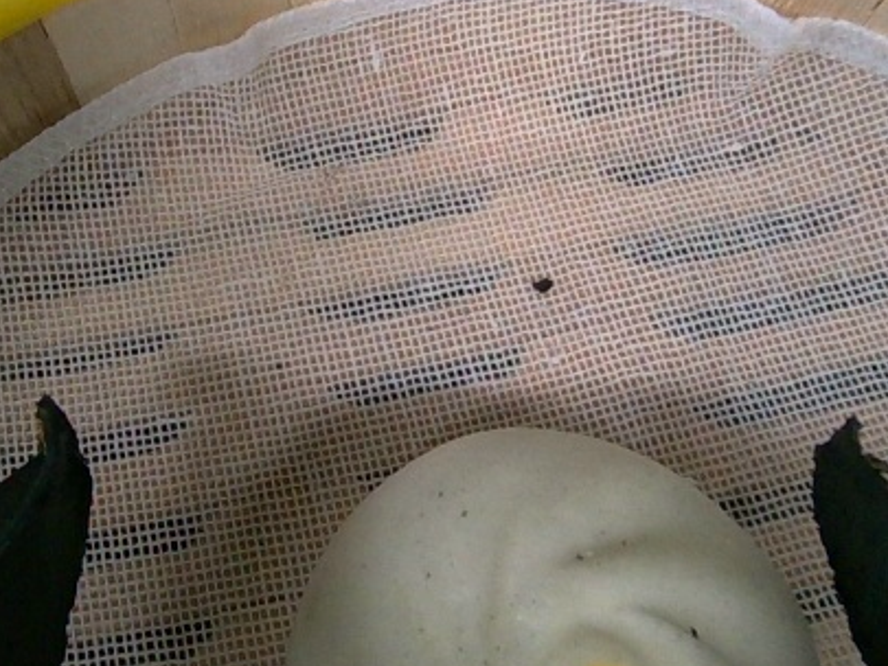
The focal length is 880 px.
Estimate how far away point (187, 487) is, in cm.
11.6
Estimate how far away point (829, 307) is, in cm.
13.0
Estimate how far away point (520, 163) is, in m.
0.137
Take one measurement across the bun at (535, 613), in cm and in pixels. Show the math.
Actual span ≈ 5.2 cm
Opposite edges: (297, 613), (801, 613)
Span in pixels = 801 - 297 = 504 px
